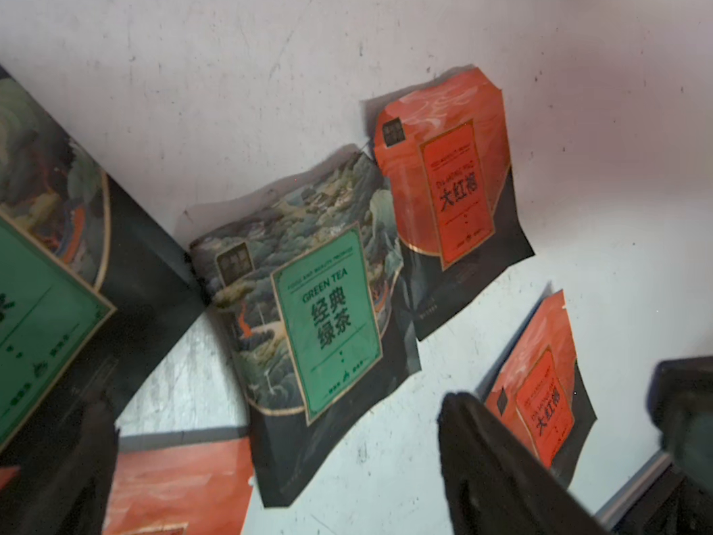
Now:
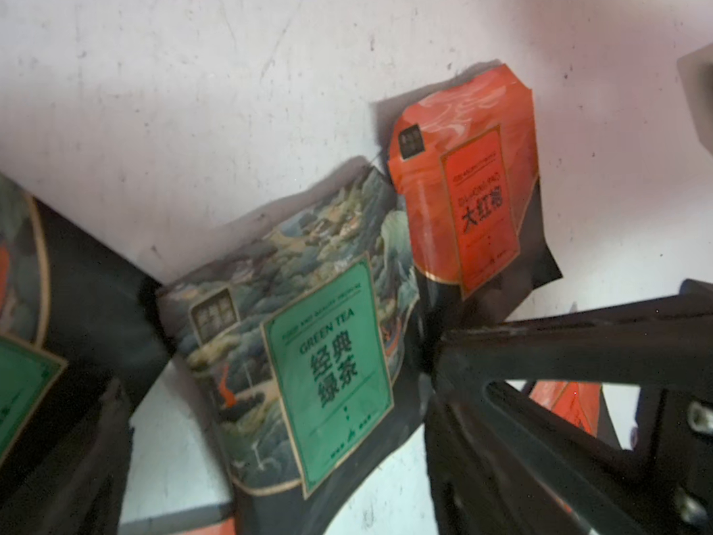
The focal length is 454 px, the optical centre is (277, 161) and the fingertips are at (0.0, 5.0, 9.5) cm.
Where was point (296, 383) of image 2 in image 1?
[300, 326]
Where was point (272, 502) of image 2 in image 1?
[280, 423]
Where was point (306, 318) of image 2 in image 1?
[307, 273]
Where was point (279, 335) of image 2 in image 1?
[285, 285]
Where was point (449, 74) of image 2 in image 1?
[428, 77]
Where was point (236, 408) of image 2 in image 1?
[252, 340]
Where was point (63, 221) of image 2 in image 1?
[122, 192]
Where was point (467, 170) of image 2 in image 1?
[443, 157]
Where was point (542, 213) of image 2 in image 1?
[515, 198]
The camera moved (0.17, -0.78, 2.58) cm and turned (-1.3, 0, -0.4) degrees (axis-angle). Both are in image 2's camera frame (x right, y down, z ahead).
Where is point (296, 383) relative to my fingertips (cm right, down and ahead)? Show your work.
Same point in image 1: (300, 326)
Lens distortion: small
Corrected for the turn = (300, 326) rotated by (1.3, 0, 0.4) degrees = (299, 315)
Disparity in y = 315 - 383 = -68 px
Pixels from centre = 315 - 161 = 154 px
Depth = (focal length · move down - pixels from centre · move ahead) / disparity = (454 · (-0.78) - 154 · 2.58) / (-68) = (-354.12 - 397.32) / (-68) = -751.44 / (-68) = 11.1 cm
Right of the camera ≈ 0.5 cm
Down from the camera ≈ 5.0 cm
Offset = (right, down, depth) - fingertips = (0.5, 5.0, 11.1) - (0.0, 5.0, 9.5) = (0.5, 0.0, 1.6) cm
Between the fingers? maybe
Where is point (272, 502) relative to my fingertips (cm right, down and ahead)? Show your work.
Same point in image 1: (280, 423)
Lens distortion: small
Corrected for the turn = (280, 423) rotated by (1.3, 0, 0.4) degrees = (278, 409)
Disparity in y = 409 - 502 = -93 px
Pixels from centre = 409 - 161 = 248 px
Depth = (focal length · move down - pixels from centre · move ahead) / disparity = (454 · (-0.78) - 248 · 2.58) / (-93) = (-354.12 - 639.84) / (-93) = -993.96 / (-93) = 10.7 cm
Right of the camera ≈ -0.1 cm
Down from the camera ≈ 7.5 cm
Offset = (right, down, depth) - fingertips = (-0.1, 7.5, 10.7) - (0.0, 5.0, 9.5) = (-0.1, 2.5, 1.2) cm
Between the fingers? no
